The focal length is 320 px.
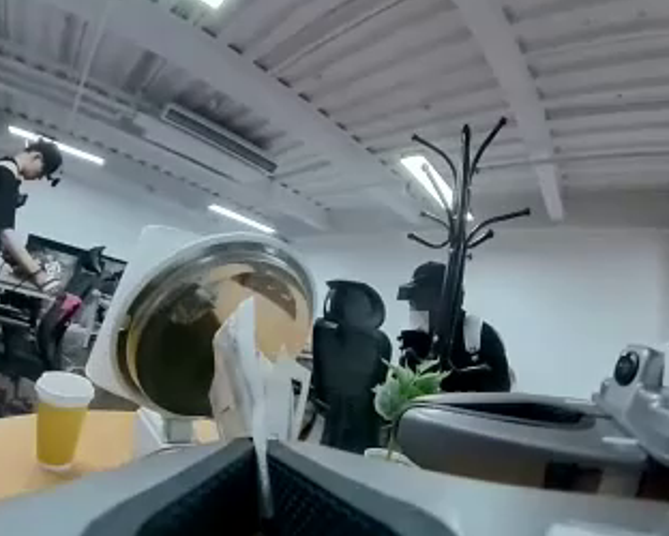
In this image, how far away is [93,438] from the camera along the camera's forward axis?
0.461m

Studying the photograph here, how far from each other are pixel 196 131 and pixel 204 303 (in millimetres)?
3299

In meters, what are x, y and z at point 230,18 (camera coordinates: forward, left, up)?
(1.877, 0.632, 1.777)

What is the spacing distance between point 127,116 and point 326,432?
3.353 meters

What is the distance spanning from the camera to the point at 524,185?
3450 mm

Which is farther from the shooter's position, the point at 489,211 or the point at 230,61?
the point at 489,211

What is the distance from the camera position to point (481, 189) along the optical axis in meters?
3.761

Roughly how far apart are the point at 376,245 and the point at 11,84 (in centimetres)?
475.7

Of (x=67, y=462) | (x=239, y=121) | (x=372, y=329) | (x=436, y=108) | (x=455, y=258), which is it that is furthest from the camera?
(x=239, y=121)

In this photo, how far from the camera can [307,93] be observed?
8.704 ft

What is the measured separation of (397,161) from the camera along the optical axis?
11.718 ft

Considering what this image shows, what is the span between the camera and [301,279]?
0.645 ft

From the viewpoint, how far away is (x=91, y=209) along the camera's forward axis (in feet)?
11.741

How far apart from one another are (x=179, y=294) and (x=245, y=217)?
4800 millimetres

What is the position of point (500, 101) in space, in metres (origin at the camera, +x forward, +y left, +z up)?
(2.378, -1.343, 1.277)

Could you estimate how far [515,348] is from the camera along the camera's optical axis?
3303 mm

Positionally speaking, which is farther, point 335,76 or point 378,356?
point 335,76

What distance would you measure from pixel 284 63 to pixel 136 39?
3.699 ft

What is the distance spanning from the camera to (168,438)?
0.179 metres

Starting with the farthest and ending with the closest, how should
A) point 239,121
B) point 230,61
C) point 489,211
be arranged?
point 489,211 > point 239,121 > point 230,61

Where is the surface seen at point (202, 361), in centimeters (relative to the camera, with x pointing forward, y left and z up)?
(15.6, 6.8, -5.0)

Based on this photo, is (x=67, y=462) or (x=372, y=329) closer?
(x=67, y=462)

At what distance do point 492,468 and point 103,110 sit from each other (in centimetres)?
390.2
